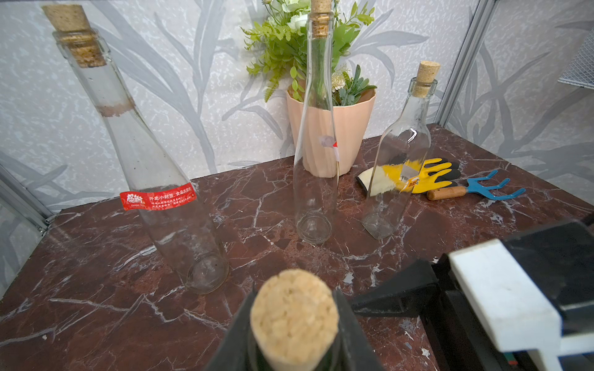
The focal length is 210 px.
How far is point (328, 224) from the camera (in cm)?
37.5
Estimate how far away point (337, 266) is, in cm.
36.0
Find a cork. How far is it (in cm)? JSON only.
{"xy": [294, 316], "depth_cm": 6.4}
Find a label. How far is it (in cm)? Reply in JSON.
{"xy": [170, 198], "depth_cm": 22.6}
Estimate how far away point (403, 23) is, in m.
0.553
